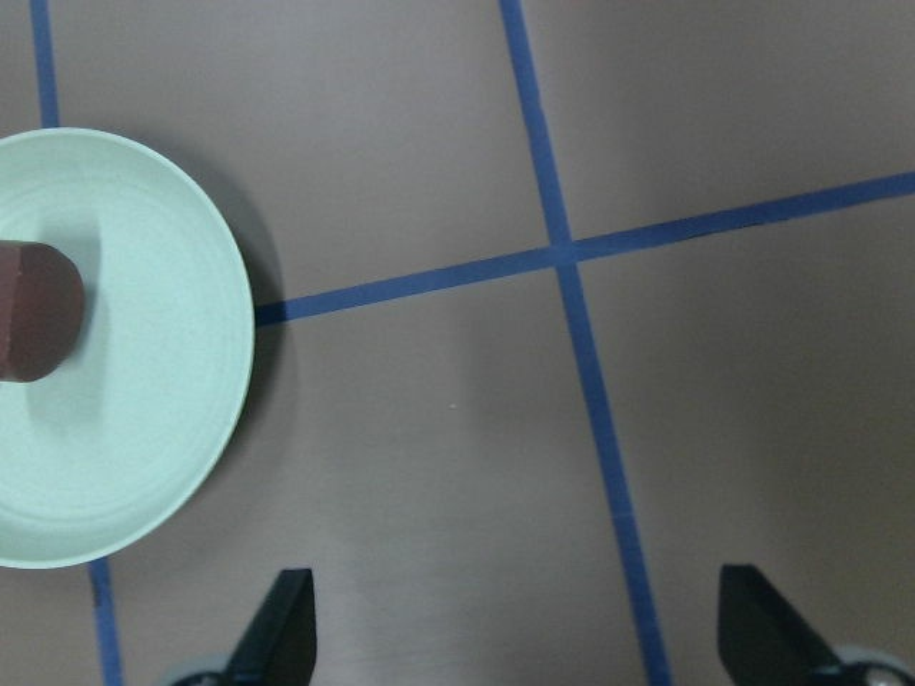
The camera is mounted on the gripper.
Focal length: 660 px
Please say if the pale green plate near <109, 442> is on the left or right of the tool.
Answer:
Pretty sure it's left.
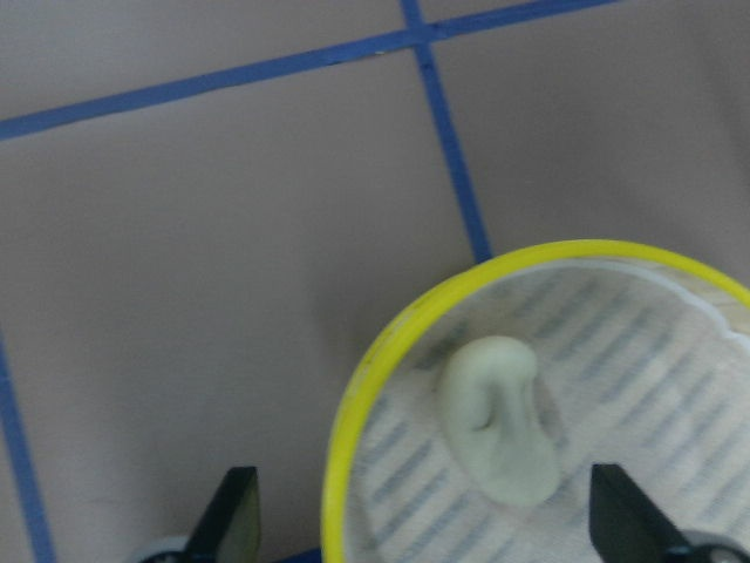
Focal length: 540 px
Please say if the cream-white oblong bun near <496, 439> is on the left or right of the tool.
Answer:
Pretty sure it's right.
